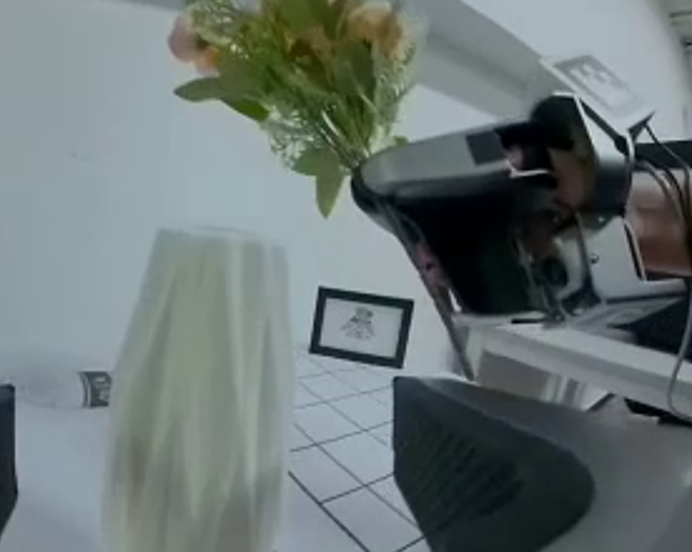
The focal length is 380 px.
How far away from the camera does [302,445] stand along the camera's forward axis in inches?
14.54

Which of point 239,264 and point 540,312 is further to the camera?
point 540,312

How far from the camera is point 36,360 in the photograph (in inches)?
14.62

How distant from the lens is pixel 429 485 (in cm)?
8.8

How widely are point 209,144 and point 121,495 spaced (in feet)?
1.943

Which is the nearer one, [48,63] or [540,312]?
[540,312]

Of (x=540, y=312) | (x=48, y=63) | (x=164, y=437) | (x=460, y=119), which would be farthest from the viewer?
(x=460, y=119)

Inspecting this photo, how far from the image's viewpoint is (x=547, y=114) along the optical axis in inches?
7.76

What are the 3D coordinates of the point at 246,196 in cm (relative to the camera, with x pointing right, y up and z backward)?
(-17.4, 14.1, -65.4)

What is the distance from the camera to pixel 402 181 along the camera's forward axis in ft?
0.665

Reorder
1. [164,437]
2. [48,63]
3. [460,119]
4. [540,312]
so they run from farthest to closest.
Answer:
[460,119]
[48,63]
[540,312]
[164,437]

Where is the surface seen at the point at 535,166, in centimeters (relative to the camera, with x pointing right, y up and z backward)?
(10.7, 5.6, -20.7)

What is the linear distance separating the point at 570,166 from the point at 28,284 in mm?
661

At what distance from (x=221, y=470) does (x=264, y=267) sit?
0.223ft

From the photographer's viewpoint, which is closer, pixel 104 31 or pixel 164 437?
pixel 164 437

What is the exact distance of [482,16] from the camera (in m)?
0.774

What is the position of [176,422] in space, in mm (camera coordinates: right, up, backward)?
(-50, -48, -109)

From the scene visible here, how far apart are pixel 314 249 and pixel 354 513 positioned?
1.759 ft

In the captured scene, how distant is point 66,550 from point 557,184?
35.8 cm

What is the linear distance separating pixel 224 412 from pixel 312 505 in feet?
0.731

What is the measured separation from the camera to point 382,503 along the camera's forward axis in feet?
1.013

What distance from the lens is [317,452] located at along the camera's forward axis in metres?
0.363

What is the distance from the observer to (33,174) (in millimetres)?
425
